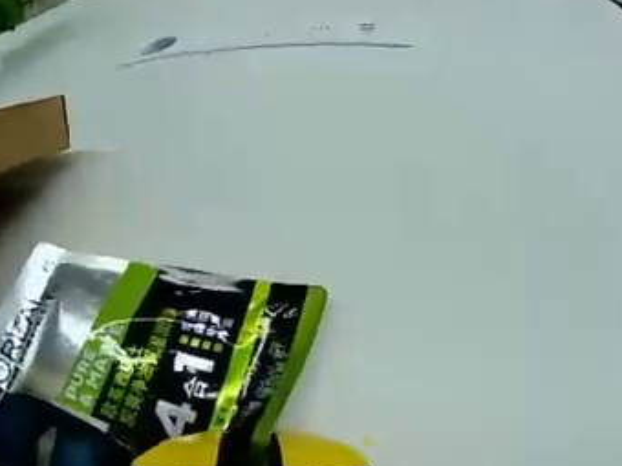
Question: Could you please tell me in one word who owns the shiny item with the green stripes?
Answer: Unknown

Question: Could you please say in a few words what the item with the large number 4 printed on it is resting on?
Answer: A pale, whitish surface

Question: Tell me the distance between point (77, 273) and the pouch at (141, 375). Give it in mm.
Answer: 73 millimeters

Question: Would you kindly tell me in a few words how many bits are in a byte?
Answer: Eight bits

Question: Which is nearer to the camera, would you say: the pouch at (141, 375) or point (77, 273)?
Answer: The pouch at (141, 375)

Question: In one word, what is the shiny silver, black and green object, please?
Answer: Packet

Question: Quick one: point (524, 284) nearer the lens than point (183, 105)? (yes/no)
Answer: Yes

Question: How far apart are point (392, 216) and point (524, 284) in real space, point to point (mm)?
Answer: 67 millimeters

